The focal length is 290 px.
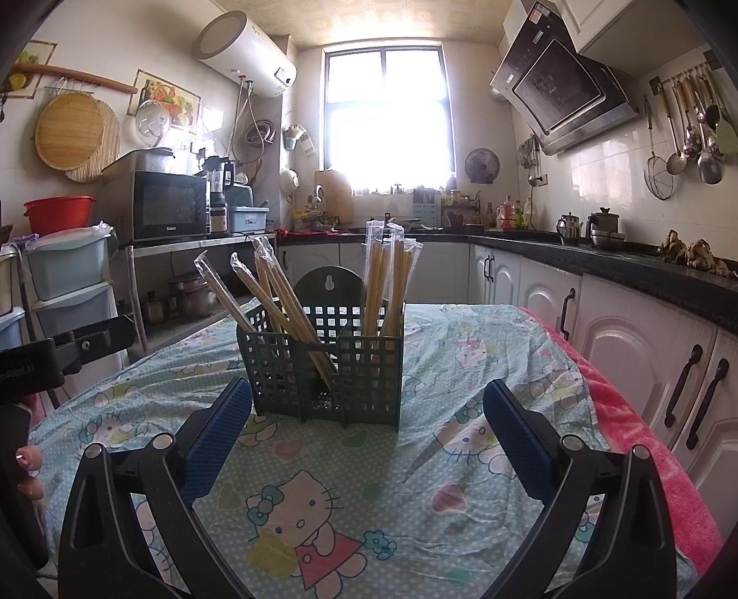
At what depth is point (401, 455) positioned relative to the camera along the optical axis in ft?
0.779

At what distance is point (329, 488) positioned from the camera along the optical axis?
199 mm

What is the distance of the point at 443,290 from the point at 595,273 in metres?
1.316

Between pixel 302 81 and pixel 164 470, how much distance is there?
2.917 metres

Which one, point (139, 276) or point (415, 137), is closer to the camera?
point (139, 276)

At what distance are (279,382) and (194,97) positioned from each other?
1.908 metres

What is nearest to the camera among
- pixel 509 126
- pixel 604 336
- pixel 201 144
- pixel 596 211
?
pixel 604 336

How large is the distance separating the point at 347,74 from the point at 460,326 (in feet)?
8.794

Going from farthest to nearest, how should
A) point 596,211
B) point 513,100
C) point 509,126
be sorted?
point 509,126 > point 513,100 > point 596,211

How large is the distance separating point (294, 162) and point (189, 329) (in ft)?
5.674

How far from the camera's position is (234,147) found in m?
1.717

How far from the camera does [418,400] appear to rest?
0.328 meters

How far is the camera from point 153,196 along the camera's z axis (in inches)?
30.41

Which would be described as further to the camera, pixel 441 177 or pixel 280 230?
pixel 441 177

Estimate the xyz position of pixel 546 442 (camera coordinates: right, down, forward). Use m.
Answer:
(0.052, 0.042, 0.064)

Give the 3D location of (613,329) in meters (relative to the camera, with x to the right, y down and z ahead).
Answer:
(0.454, 0.054, 0.386)

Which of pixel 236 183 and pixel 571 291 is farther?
pixel 236 183

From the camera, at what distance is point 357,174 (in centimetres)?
226.1

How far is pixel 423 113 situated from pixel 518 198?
3.543ft

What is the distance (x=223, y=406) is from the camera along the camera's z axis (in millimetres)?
85

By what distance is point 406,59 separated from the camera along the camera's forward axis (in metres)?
1.977

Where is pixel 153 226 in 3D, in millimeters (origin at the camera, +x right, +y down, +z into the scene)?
(-776, -267, 797)

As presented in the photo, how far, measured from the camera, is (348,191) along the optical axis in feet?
7.178
